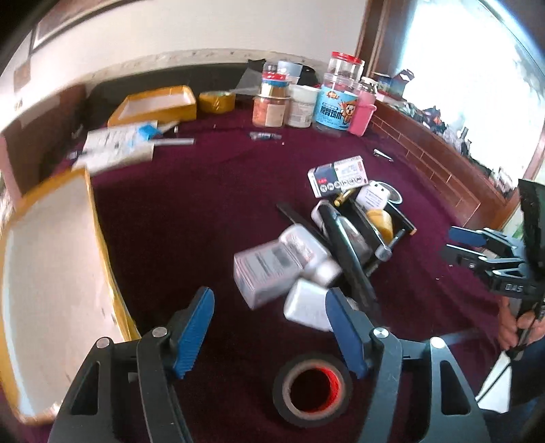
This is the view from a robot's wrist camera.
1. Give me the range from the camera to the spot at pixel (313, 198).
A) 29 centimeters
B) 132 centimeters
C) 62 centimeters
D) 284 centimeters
A)
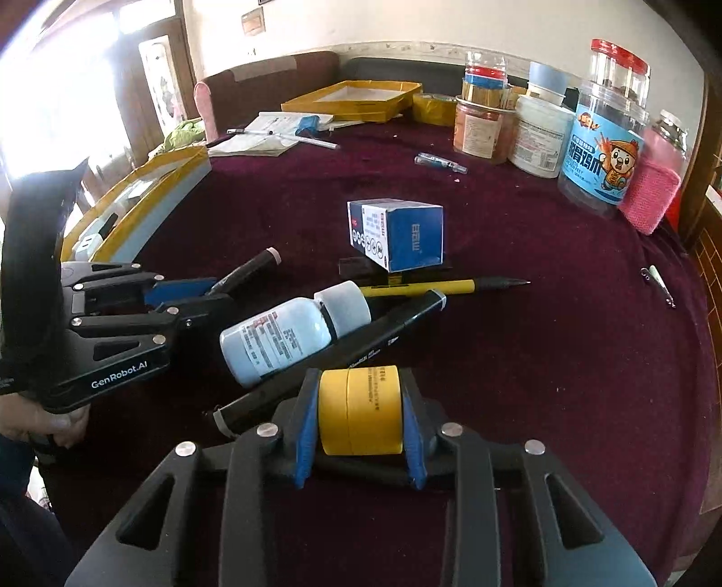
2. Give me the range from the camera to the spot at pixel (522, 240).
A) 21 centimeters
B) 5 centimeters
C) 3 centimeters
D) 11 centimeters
A)
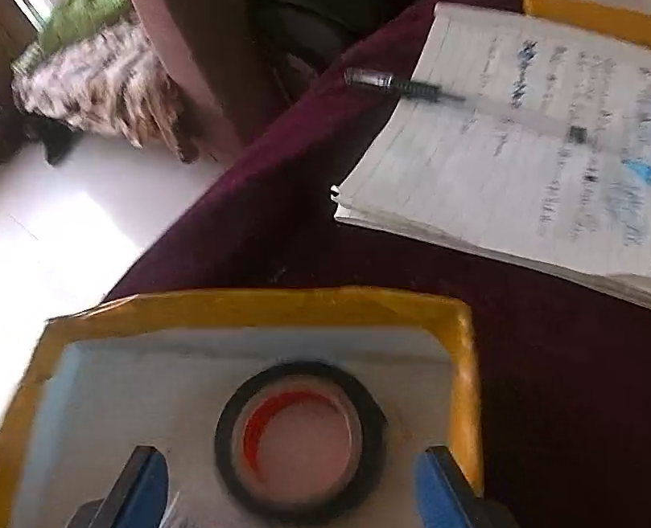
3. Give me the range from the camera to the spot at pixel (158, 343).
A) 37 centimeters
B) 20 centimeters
B)
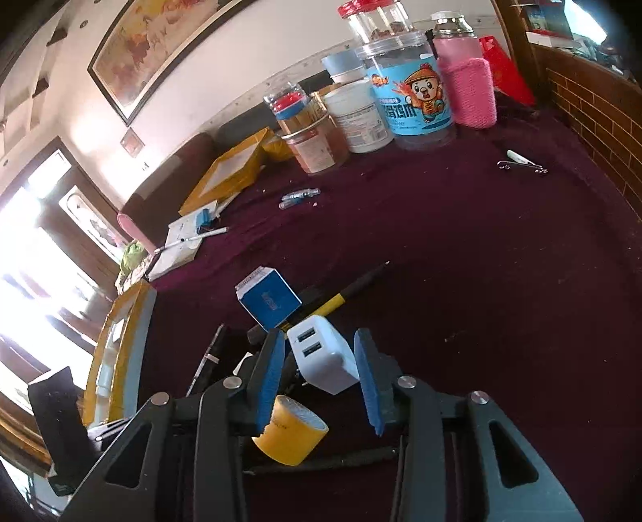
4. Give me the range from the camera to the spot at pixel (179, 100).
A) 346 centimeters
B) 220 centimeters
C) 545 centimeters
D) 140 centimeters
D)
